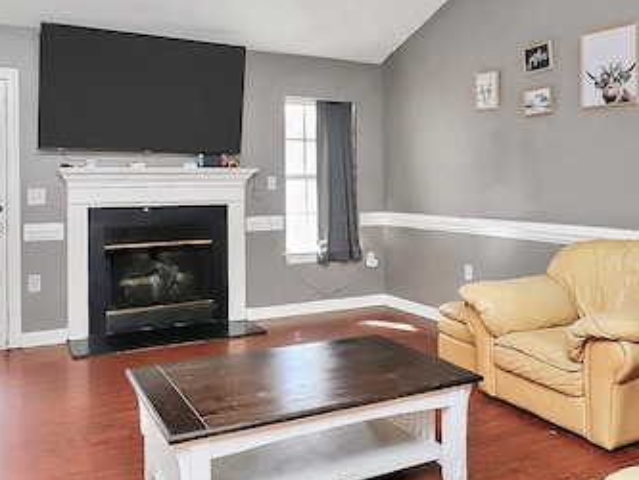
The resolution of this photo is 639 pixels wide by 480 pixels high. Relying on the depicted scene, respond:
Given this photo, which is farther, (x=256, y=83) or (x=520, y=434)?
(x=256, y=83)

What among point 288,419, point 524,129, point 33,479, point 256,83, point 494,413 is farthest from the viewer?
point 256,83

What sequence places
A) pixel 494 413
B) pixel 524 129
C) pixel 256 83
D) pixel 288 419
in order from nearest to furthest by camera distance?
1. pixel 288 419
2. pixel 494 413
3. pixel 524 129
4. pixel 256 83

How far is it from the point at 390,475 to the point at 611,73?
2.81m

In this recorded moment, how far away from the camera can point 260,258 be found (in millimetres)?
5564

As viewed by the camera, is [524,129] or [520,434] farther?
[524,129]

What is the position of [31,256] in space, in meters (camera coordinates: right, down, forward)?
(-2.26, 0.12, 4.64)

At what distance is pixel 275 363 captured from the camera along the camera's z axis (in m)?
2.70

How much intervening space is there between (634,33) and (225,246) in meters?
3.51

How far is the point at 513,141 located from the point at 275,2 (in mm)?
2150

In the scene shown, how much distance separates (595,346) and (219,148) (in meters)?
3.43

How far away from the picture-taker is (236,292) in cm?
541

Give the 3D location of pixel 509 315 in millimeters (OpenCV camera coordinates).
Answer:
(1053, 411, 3417)

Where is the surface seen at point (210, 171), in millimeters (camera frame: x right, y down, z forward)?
(-950, -597, 5108)

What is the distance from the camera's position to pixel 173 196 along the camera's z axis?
5.04 m

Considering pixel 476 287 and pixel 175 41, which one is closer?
pixel 476 287

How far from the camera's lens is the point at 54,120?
14.8 ft

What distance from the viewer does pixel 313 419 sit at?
221 cm

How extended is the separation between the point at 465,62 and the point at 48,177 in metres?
3.50

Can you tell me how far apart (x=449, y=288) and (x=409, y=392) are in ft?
9.91

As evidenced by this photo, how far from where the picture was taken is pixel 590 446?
2.96m

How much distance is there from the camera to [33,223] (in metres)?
4.61

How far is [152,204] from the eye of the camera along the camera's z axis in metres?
4.97
